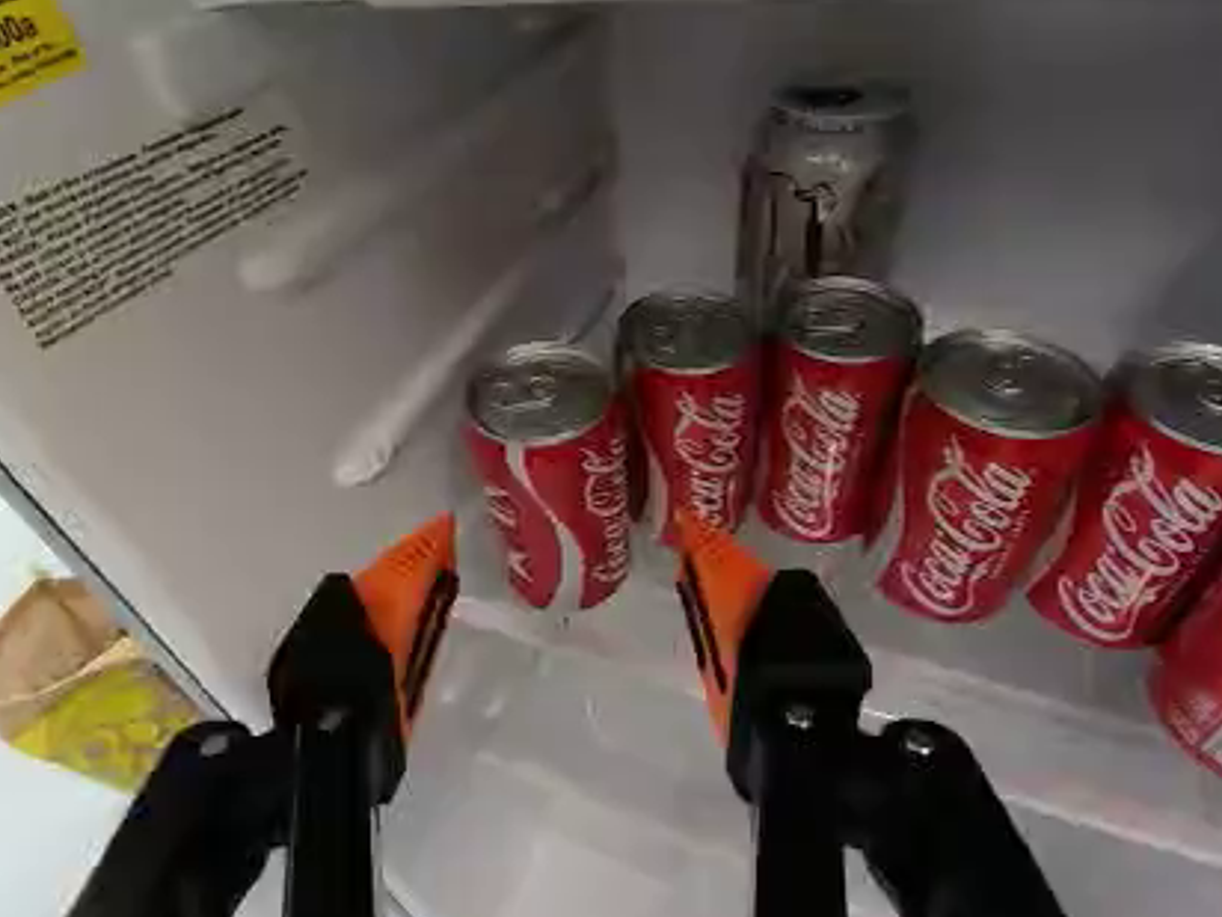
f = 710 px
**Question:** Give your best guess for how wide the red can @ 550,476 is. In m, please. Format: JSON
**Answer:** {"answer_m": 0.052}

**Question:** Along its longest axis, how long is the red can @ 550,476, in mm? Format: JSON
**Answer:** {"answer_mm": 109}

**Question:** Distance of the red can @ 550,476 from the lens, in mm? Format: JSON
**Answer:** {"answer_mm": 242}

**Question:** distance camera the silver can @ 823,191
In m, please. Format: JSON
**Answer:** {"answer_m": 0.286}

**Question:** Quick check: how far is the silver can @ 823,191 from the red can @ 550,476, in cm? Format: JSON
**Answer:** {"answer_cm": 16.3}

